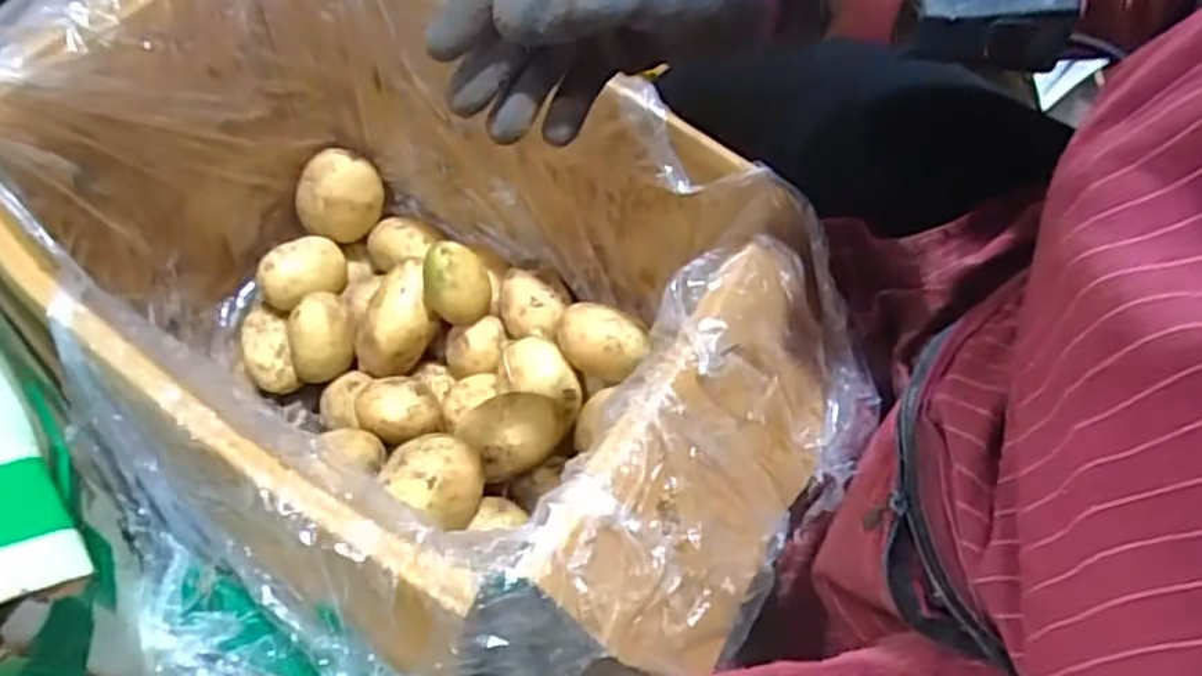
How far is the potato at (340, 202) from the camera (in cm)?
77.5
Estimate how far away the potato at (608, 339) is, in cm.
64.6
